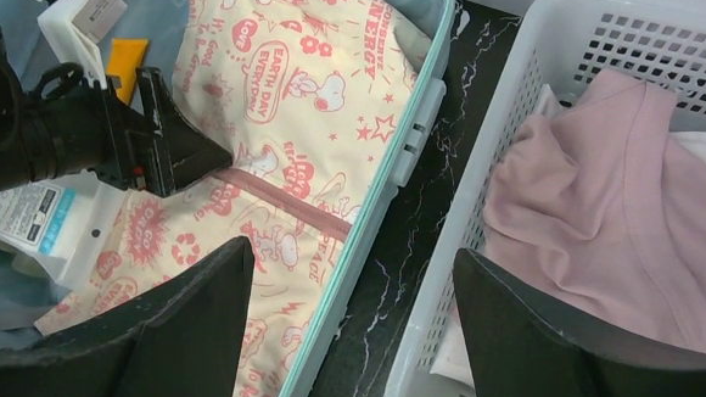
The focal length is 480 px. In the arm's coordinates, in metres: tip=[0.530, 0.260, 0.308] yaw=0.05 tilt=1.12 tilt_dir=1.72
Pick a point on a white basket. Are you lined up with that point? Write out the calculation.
White basket: at (673, 42)
Spot straight below the gripper: (420, 292)
Error right in the picture ~ 0.196 m
Error up in the picture ~ 0.168 m
Picture right, in the arm's axes = (cos(yaw), sin(yaw)) = (cos(0.05), sin(0.05)) = (0.999, 0.050)
Picture up, in the arm's axes = (-sin(yaw), cos(yaw)) = (-0.050, 0.999)
Move = error right * picture right + error up * picture up = 0.196 * (0.999, 0.050) + 0.168 * (-0.050, 0.999) = (0.187, 0.178) m
Target = tip + move = (0.530, 0.260) + (0.187, 0.178) = (0.717, 0.438) m
Distance to move = sqrt(0.187**2 + 0.178**2) = 0.258 m
Lined up (within 0.02 m)? 0.258 >= 0.02, so no
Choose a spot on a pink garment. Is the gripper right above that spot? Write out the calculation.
Pink garment: at (609, 218)
Spot straight below the gripper: (420, 292)
Error right in the picture ~ 0.145 m
Error up in the picture ~ 0.048 m
Picture right, in the arm's axes = (cos(yaw), sin(yaw)) = (cos(0.05), sin(0.05)) = (0.999, 0.050)
Picture up, in the arm's axes = (-sin(yaw), cos(yaw)) = (-0.050, 0.999)
Move = error right * picture right + error up * picture up = 0.145 * (0.999, 0.050) + 0.048 * (-0.050, 0.999) = (0.142, 0.055) m
Target = tip + move = (0.530, 0.260) + (0.142, 0.055) = (0.672, 0.315) m
Distance to move = sqrt(0.142**2 + 0.055**2) = 0.152 m
Lined up (within 0.02 m)? 0.152 >= 0.02, so no
